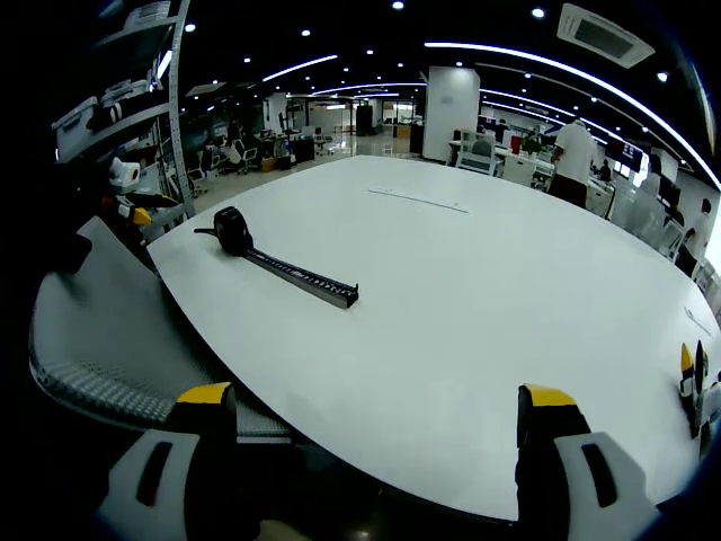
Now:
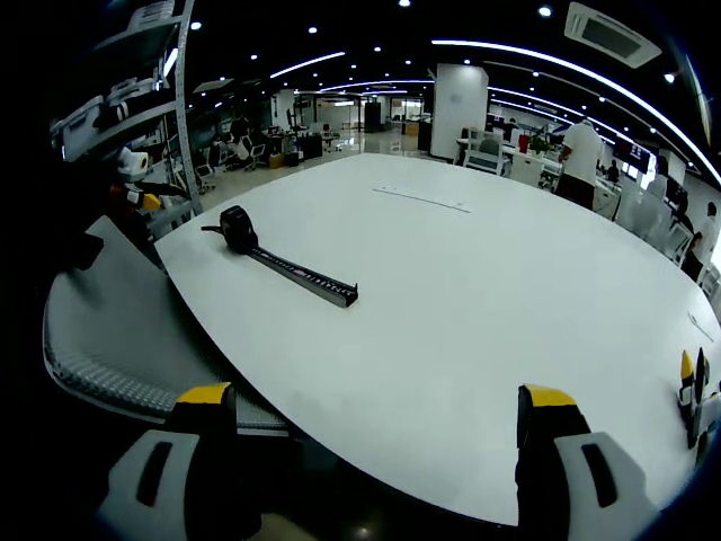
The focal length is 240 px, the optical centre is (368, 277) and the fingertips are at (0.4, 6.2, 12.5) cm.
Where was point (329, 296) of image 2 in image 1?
[328, 297]
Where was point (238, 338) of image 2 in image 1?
[234, 342]
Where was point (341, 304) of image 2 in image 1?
[341, 305]
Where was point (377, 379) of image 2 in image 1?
[381, 381]
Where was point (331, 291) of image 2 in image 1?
[330, 292]
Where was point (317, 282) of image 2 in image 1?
[315, 283]
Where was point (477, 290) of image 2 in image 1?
[477, 289]
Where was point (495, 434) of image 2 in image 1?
[496, 433]
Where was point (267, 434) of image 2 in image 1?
[268, 441]
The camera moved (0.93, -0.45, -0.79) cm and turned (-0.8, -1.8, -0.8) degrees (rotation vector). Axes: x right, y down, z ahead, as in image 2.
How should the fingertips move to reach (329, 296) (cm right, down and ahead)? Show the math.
In image 1: (328, 297)
Lens distortion: small
Corrected for the turn = (328, 297) rotated by (0.8, 1.8, 0.8) degrees = (335, 293)
Shift in x = 335 - 329 = 6 px, too small to triangulate
Estimated depth ≈ 32.1 cm
Right of the camera ≈ -5.3 cm
Down from the camera ≈ 2.7 cm
Offset = (right, down, depth) - fingertips = (-5.3, 2.7, 32.1) - (0.4, 6.2, 12.5) = (-5.7, -3.5, 19.6) cm
Between the fingers? no
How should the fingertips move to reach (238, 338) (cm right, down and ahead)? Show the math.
In image 1: (234, 342)
Lens distortion: too large to triangulate
Estimated depth ≈ 26.7 cm
Right of the camera ≈ -16.7 cm
Down from the camera ≈ 7.9 cm
Offset = (right, down, depth) - fingertips = (-16.7, 7.9, 26.7) - (0.4, 6.2, 12.5) = (-17.1, 1.7, 14.2) cm
Between the fingers? no
